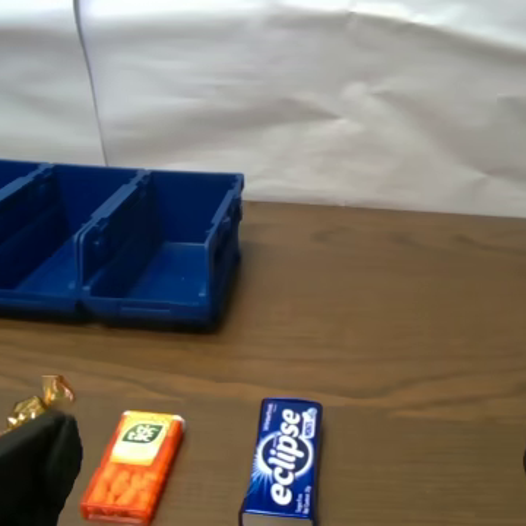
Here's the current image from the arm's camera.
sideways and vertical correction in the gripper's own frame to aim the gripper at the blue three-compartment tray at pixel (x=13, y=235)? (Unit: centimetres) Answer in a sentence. The in-plane displacement from the gripper axis to the blue three-compartment tray at pixel (x=13, y=235) amounts to 26.6cm to the left and 10.0cm down.
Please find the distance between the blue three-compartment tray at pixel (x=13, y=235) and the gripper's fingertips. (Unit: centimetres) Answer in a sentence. The straight-line distance between the gripper tips and the blue three-compartment tray at pixel (x=13, y=235) is 41.6cm.
